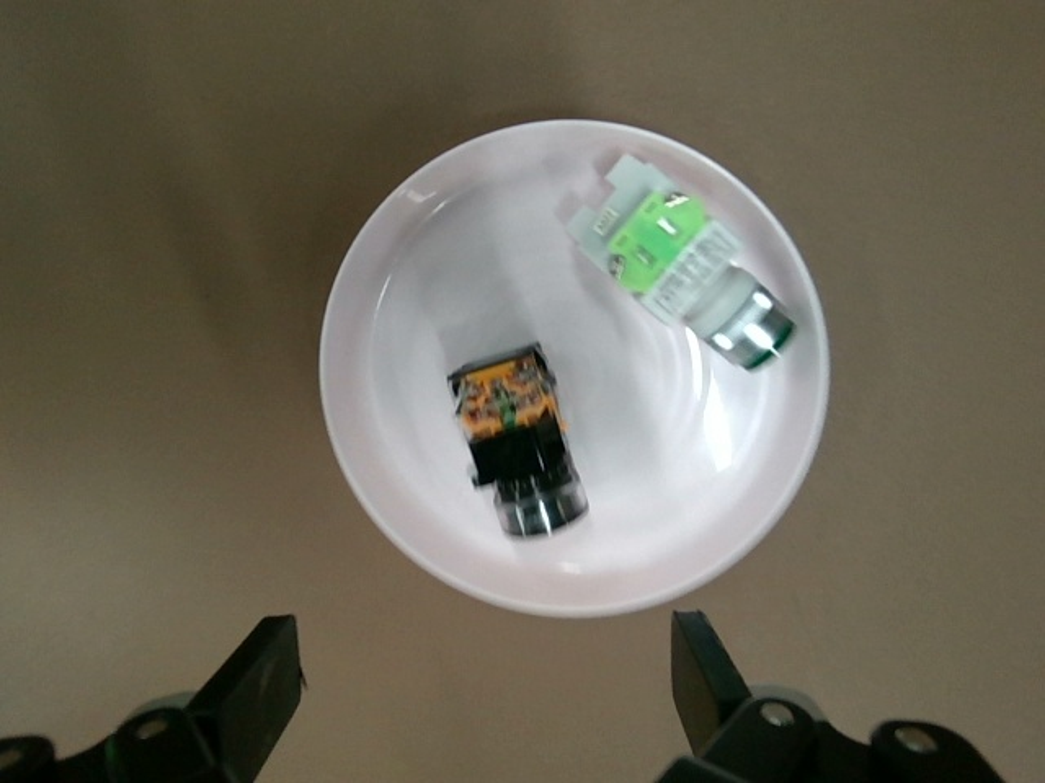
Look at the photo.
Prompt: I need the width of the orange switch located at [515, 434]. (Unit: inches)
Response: 1.3 in

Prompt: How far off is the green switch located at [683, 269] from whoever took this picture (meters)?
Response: 0.204 m

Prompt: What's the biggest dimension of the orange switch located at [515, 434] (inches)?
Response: 2.5 in

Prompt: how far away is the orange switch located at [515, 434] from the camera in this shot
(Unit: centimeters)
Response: 22.4 cm

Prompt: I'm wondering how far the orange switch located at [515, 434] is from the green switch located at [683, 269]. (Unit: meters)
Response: 0.080 m

